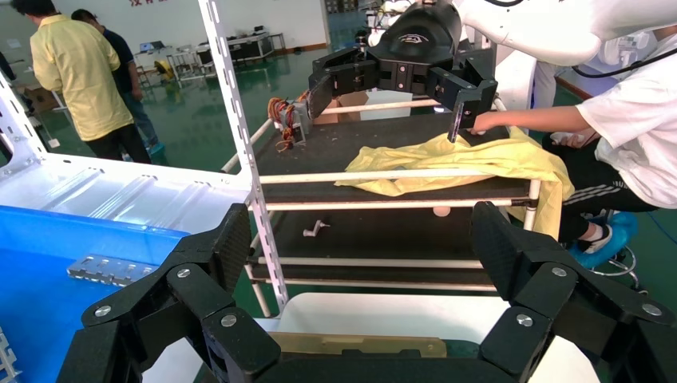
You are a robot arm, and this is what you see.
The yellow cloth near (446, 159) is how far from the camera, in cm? The depth is 110.3 centimetres.
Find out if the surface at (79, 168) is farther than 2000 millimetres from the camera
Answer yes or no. no
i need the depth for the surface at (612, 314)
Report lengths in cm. Its depth is about 9.3 centimetres.
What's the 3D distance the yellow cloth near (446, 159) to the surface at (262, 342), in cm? Straight line: 109.5 centimetres.
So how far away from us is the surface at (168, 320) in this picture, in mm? Somewhere near 101 millimetres.
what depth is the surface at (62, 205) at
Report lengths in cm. Somewhere near 62.0 centimetres.
